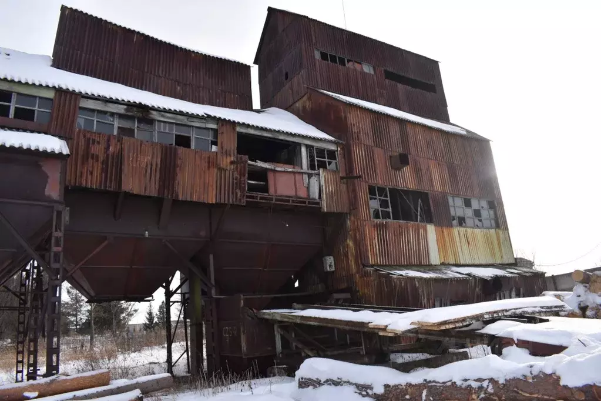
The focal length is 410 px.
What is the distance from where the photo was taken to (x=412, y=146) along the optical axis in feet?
64.0

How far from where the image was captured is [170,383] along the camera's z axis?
7.78 meters

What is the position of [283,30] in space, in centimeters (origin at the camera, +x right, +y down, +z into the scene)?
(-94, -934, 2264)

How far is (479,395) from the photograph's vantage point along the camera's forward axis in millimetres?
5383

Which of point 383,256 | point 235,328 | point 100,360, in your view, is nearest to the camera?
point 235,328

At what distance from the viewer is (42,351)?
3066 cm

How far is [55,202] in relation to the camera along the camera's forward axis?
1047cm

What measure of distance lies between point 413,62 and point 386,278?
1558 centimetres

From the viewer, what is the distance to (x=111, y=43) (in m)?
16.7

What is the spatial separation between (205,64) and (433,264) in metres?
13.5

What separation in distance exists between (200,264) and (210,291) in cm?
107

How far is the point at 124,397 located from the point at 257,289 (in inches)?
396

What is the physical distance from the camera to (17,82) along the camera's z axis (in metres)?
11.4

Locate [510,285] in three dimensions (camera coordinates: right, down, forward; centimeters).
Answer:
(928, 375, 1812)

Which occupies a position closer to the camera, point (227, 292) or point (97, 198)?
point (97, 198)

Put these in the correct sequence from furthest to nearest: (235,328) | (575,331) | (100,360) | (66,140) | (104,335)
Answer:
(104,335) → (100,360) → (235,328) → (66,140) → (575,331)

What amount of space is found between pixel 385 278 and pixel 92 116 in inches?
438

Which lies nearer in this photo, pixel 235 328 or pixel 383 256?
pixel 235 328

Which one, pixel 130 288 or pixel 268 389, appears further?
pixel 130 288

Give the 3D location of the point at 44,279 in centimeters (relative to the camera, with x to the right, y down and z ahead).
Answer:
(-2130, 657, 3416)

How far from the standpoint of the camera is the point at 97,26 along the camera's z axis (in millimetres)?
16406

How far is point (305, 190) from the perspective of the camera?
15453mm

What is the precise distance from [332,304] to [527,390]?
10191 mm
